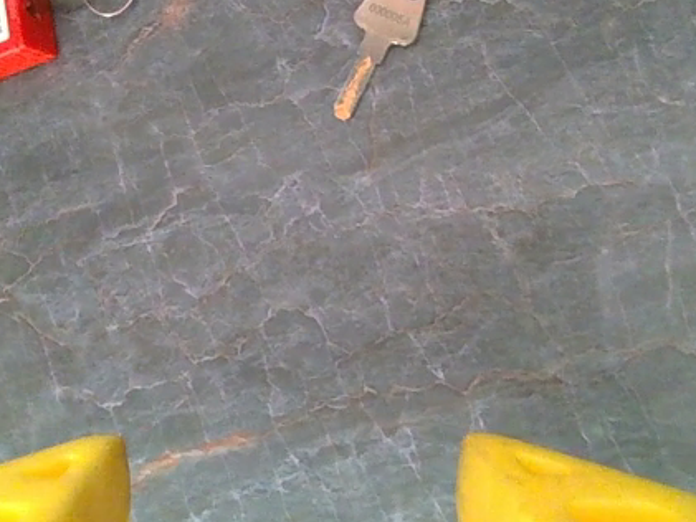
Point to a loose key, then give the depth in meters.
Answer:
(384,30), 0.219 meters

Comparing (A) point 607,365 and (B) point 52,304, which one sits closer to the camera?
(A) point 607,365

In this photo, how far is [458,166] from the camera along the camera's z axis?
0.217 meters

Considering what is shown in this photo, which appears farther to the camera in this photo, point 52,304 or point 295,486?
point 52,304

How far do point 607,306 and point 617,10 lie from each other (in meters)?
0.091

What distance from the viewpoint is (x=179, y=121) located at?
0.244 m

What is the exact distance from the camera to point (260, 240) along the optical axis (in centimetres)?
23.7

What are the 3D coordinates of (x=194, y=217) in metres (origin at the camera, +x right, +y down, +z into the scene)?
(-0.059, -0.017, 0.244)

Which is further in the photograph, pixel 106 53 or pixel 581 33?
pixel 106 53

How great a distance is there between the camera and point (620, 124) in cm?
20.4

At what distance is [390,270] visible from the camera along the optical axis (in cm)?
22.5

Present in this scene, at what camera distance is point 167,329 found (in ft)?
0.817

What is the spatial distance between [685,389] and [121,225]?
20.4cm

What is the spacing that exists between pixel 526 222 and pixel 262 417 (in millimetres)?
117

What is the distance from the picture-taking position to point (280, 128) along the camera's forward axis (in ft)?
0.764

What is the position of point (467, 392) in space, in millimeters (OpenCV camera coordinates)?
(39, 43, 220)

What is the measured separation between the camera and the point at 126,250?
0.253 meters

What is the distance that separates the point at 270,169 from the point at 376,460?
0.109m
